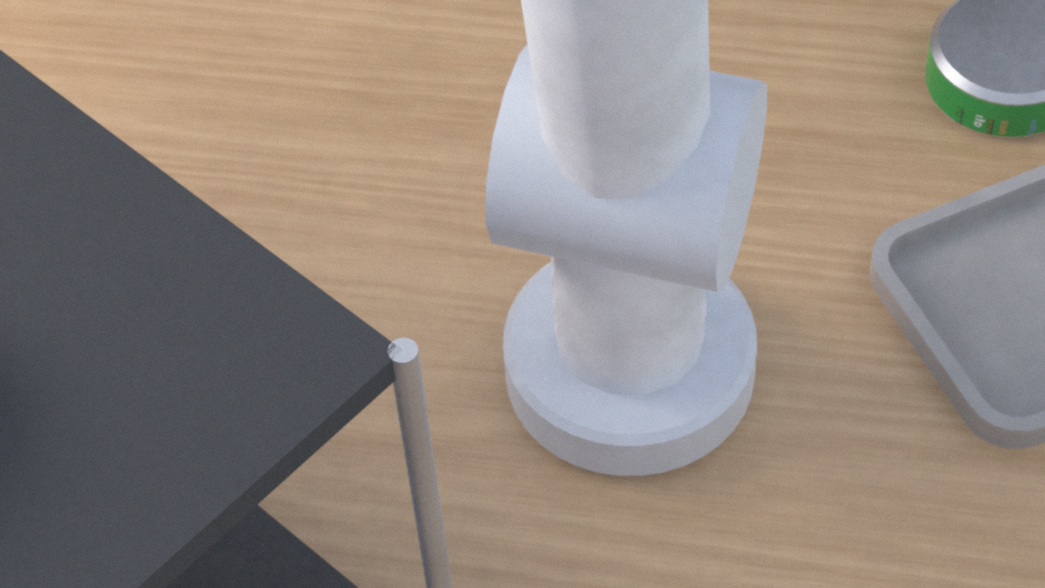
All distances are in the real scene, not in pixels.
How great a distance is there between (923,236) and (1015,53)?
118 millimetres

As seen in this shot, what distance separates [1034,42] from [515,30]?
28.7 cm

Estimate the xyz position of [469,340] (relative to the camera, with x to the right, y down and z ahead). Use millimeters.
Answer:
(-27, 24, 1095)

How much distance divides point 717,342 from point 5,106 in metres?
0.369

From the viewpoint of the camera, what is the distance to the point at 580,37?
2.627ft

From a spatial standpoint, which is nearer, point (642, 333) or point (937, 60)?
point (642, 333)

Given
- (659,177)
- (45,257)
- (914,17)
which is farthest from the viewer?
(914,17)

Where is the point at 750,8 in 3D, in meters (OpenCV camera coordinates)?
(0.130, -0.162, 1.224)

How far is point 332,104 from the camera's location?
1.195 metres

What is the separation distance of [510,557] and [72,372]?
0.306 metres

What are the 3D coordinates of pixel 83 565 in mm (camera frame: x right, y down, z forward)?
(-148, 92, 726)

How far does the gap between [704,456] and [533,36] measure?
0.961 ft

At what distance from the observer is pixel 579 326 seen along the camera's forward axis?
99.8cm

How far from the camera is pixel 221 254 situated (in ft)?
2.635

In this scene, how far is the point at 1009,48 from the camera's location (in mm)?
1150

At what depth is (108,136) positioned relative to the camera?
84.0 cm

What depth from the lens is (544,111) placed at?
878mm

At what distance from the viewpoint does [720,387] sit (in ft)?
3.376

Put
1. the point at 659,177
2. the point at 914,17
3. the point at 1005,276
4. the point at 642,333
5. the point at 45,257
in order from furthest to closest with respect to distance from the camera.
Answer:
the point at 914,17 > the point at 1005,276 > the point at 642,333 > the point at 659,177 > the point at 45,257

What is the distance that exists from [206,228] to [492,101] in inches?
15.81

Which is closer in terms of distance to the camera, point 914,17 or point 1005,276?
point 1005,276

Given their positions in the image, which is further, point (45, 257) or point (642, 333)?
point (642, 333)

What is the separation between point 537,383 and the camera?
3.396ft
